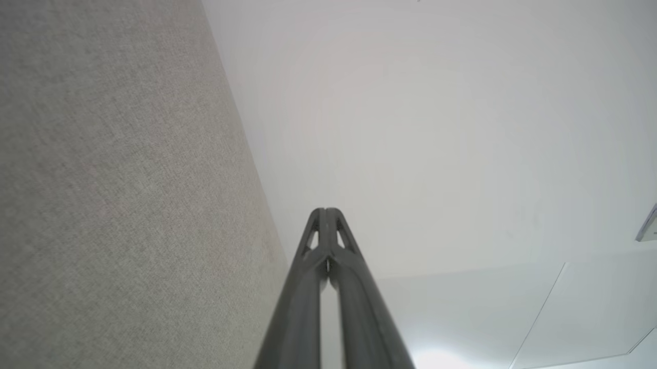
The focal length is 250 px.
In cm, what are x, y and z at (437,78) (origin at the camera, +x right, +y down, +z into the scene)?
(20.9, -18.4, 48.2)

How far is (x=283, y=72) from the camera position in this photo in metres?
0.493

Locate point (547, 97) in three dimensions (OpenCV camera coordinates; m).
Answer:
(0.419, -0.148, 0.467)

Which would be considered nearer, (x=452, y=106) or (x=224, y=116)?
(x=224, y=116)

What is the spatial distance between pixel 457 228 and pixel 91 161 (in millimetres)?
703

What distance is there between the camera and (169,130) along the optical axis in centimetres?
21.5

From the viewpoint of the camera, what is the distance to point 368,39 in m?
0.459

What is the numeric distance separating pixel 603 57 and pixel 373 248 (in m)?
0.612

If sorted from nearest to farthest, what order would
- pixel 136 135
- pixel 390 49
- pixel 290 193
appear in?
pixel 136 135 → pixel 390 49 → pixel 290 193

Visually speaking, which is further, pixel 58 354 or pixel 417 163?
pixel 417 163

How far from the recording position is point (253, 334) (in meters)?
0.313

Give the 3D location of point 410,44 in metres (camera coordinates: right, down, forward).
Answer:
(0.150, -0.237, 0.457)

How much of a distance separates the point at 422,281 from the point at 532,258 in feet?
0.961

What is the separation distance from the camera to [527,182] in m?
0.563

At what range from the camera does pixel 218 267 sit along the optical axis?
0.258 m

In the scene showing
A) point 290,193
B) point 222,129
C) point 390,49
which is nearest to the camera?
point 222,129

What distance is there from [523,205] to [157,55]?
2.429 ft

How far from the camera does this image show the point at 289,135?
1.809 ft

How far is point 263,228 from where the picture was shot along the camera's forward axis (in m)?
0.392

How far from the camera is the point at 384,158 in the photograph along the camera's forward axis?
0.565 meters

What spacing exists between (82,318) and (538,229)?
2.697 ft

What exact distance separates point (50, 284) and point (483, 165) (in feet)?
2.157

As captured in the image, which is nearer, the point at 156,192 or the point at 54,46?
the point at 54,46
